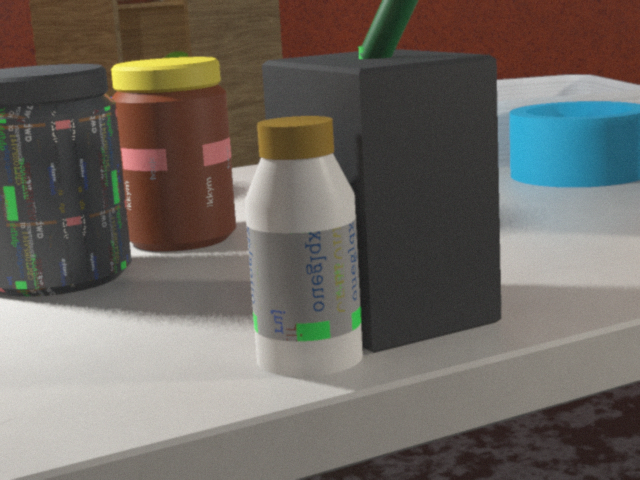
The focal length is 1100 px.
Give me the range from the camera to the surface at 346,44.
approx. 376.8 cm
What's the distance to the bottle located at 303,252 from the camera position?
approx. 43.0 cm
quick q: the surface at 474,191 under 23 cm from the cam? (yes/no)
no
